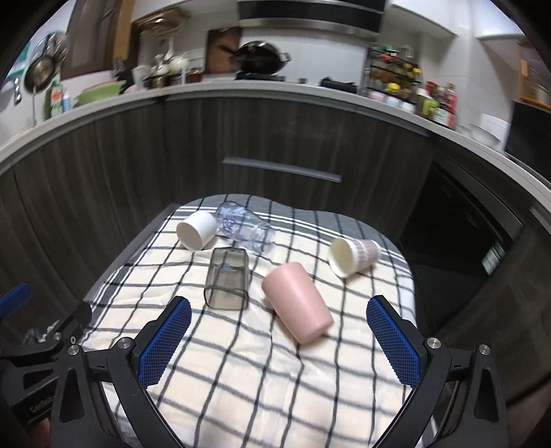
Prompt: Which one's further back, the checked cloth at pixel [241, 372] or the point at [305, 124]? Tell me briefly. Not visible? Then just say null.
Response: Farther: the point at [305, 124]

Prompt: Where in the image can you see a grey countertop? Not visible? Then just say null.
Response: [241, 90]

